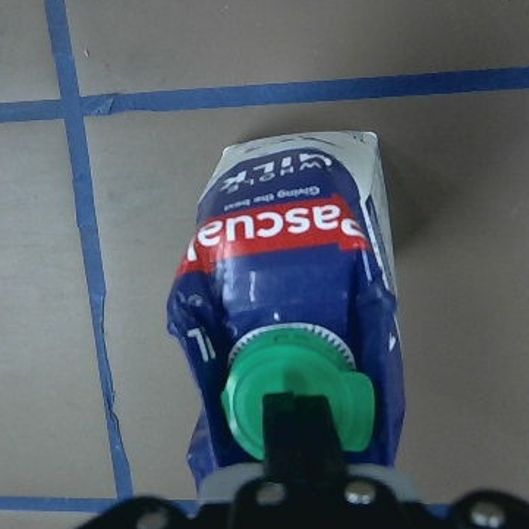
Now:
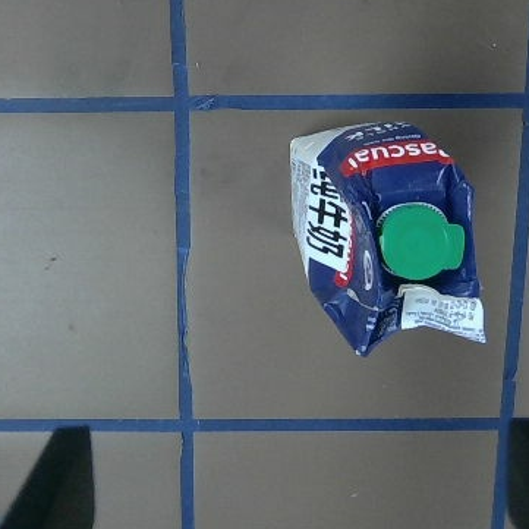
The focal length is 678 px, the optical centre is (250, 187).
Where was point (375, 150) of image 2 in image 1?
[234, 222]
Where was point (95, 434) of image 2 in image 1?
[21, 514]
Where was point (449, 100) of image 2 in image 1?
[444, 82]
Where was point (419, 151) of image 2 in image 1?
[308, 224]
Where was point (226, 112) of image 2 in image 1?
[131, 116]
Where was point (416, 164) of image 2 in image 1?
[298, 252]
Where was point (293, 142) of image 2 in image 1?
[225, 153]
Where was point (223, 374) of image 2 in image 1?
[165, 448]
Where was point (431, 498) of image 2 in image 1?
out of view
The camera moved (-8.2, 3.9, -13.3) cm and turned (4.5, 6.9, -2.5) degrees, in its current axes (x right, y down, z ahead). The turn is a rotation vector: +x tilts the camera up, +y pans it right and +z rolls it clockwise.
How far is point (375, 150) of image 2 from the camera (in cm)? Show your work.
Same point in image 1: (234, 222)
Lens distortion: small
Corrected for the turn = (234, 222) rotated by (-4.5, -6.9, 2.5) degrees = (149, 274)
Shift in x = 149 − 375 = -226 px
Pixels from centre = 149 − 250 = -101 px
Depth = (focal length × move right − pixels from centre × move ahead) ÷ shift = (678 × (-8.2) − (-101) × (-13.3)) ÷ (-226) = (-5559.6 − 1343.3) ÷ (-226) = -6902.9 ÷ (-226) = 30.5 cm
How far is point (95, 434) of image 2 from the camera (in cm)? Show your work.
Same point in image 1: (21, 514)
Lens distortion: small
Corrected for the turn = (21, 514) rotated by (-4.5, -6.9, 2.5) degrees = (-104, 589)
Shift in x = -104 − 95 = -199 px
Pixels from centre = -104 − 250 = -354 px
Depth = (focal length × move right − pixels from centre × move ahead) ÷ shift = (678 × (-8.2) − (-354) × (-13.3)) ÷ (-199) = (-5559.6 − 4708.2) ÷ (-199) = -10267.8 ÷ (-199) = 51.6 cm
